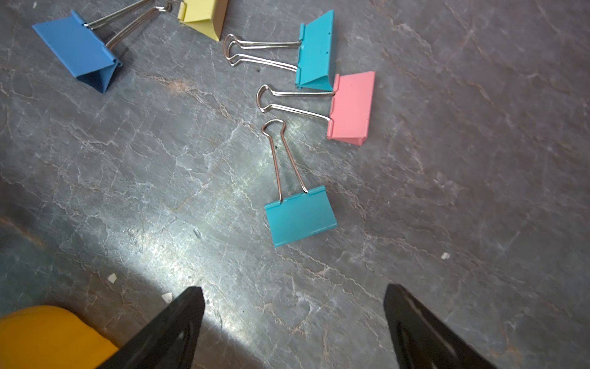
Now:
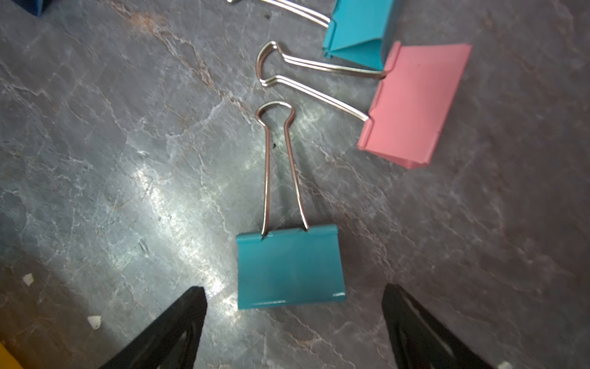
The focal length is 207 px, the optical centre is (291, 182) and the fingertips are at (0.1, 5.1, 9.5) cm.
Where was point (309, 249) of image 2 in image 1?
[310, 202]
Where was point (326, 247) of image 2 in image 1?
[320, 199]
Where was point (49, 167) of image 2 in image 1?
[121, 192]
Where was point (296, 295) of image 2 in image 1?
[307, 232]
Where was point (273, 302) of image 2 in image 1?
[294, 239]
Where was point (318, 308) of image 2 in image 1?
[323, 246]
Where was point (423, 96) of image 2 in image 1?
[356, 101]
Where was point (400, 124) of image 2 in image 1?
[348, 119]
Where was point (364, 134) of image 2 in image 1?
[329, 129]
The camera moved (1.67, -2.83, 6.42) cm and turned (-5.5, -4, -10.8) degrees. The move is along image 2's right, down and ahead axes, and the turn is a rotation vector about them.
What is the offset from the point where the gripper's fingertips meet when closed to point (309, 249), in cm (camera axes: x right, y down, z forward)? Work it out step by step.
Match in image 1: (310, 202)
Lens distortion: small
Without the rotation = (310, 202) rotated by (5.5, 4, 10.8) degrees = (322, 187)
Disparity in y = 187 − 249 = -62 px
Pixels from centre = 187 − 182 = 5 px
Depth = (focal length × move down − pixels from centre × move ahead) ÷ disparity = (207 × (-2.83) − 5 × 6.42) ÷ (-62) = (-585.81 − 32.1) ÷ (-62) = -617.91 ÷ (-62) = 10.0 cm
Right of the camera ≈ 0.9 cm
Down from the camera ≈ 3.0 cm
Offset = (right, down, depth) − fingertips = (0.9, 3.0, 10.0) − (0.1, 5.1, 9.5) = (0.8, -2.1, 0.5) cm
Between the fingers? maybe
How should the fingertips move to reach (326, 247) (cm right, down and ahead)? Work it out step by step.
Match in image 1: (320, 199)
Lens distortion: small
Without the rotation = (320, 199) rotated by (5.5, 4, 10.8) degrees = (333, 186)
Disparity in y = 186 − 247 = -61 px
Pixels from centre = 186 − 182 = 4 px
Depth = (focal length × move down − pixels from centre × move ahead) ÷ disparity = (207 × (-2.83) − 4 × 6.42) ÷ (-61) = (-585.81 − 25.68) ÷ (-61) = -611.49 ÷ (-61) = 10.0 cm
Right of the camera ≈ 1.7 cm
Down from the camera ≈ 2.9 cm
Offset = (right, down, depth) − fingertips = (1.7, 2.9, 10.0) − (0.1, 5.1, 9.5) = (1.6, -2.2, 0.5) cm
Between the fingers? maybe
